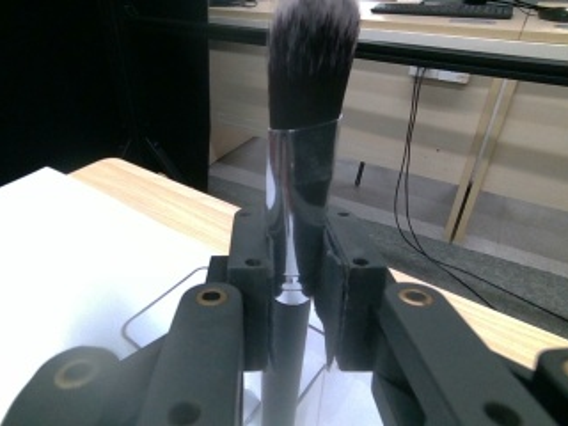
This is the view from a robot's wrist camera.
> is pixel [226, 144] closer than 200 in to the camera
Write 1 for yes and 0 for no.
1
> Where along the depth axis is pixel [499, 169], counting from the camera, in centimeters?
128.1 cm
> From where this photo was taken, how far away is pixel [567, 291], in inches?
51.9 in
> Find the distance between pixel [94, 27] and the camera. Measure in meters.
1.183 m
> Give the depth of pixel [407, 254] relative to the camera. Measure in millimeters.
1451 mm
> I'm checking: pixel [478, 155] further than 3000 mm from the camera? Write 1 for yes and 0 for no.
0
